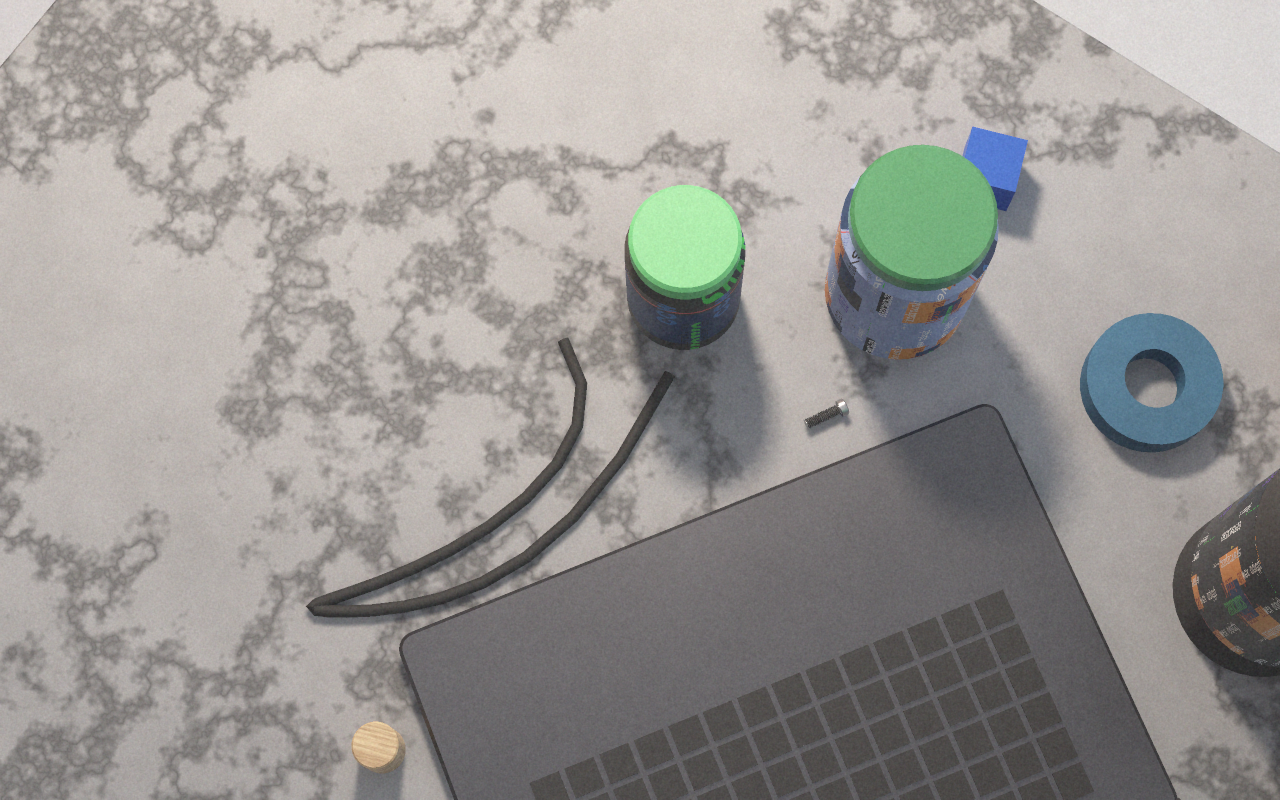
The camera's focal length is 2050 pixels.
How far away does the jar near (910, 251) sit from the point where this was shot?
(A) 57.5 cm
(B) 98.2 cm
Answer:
(B)
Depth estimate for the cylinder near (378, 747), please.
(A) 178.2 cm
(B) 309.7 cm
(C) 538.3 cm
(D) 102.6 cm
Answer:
(D)
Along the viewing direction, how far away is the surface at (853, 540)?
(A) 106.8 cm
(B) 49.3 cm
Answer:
(A)
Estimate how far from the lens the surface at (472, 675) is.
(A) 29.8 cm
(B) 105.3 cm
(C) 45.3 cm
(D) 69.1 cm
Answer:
(B)
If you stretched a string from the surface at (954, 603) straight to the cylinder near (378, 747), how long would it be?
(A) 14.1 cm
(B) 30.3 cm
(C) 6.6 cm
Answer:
(B)
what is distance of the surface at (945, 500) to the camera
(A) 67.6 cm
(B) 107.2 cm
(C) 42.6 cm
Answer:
(B)
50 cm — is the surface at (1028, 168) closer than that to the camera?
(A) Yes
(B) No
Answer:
(B)
